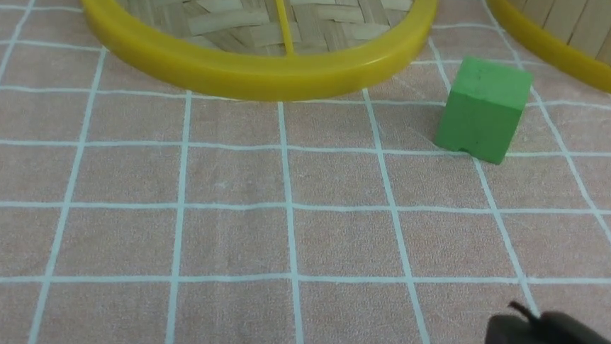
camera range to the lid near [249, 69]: 13.0 in
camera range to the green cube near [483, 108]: 12.1 in
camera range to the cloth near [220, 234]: 10.6 in
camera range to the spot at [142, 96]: 13.0 in
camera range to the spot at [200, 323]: 9.4 in
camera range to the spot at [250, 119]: 12.9 in
